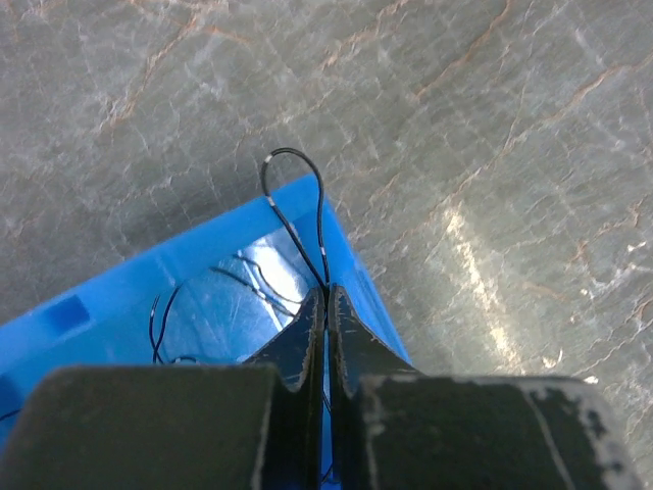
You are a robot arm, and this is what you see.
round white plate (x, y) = Not in frame.
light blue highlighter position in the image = Not visible.
distance between the spot at (x=551, y=398) and the spot at (x=434, y=34) (m) = 0.19
